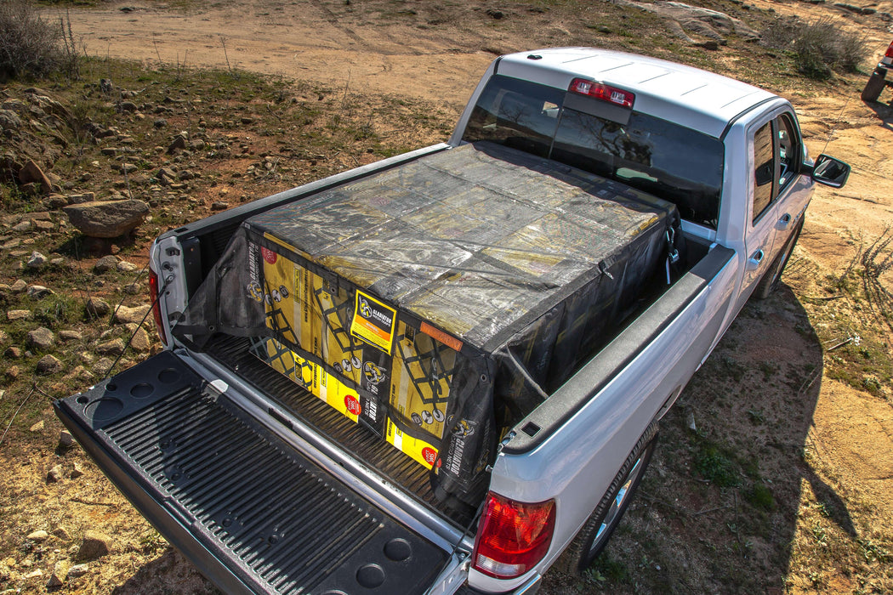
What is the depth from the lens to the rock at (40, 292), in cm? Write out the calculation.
Edge pixels: (27, 291), (53, 291)
True size parallel to the image plane ≈ 23.2 cm
Size in pixels = 53 − 27 = 26 px
Focal length ≈ 590 px
Depth = focal length × true size ÷ size in pixels = 590 × 23.2 ÷ 26 = 526.5 cm
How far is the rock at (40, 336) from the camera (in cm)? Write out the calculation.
Edge pixels: (26, 338), (54, 338)
True size parallel to the image plane ≈ 21.6 cm
Size in pixels = 54 − 26 = 28 px
Depth = focal length × true size ÷ size in pixels = 590 × 21.6 ÷ 28 = 455.1 cm
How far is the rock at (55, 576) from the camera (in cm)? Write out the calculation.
Edge pixels: (64, 560), (52, 588)
True size parallel to the image plane ≈ 16.1 cm
Size in pixels = √((64 − 52)² + (588 − 560)²) = 30 px
Depth = focal length × true size ÷ size in pixels = 590 × 16.1 ÷ 30 = 316.6 cm
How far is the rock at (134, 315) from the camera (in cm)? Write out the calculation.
Edge pixels: (115, 314), (146, 313)
True size parallel to the image plane ≈ 26.9 cm
Size in pixels = √((146 − 115)² + (314 − 313)²) = 31 px
Depth = focal length × true size ÷ size in pixels = 590 × 26.9 ÷ 31 = 512.0 cm
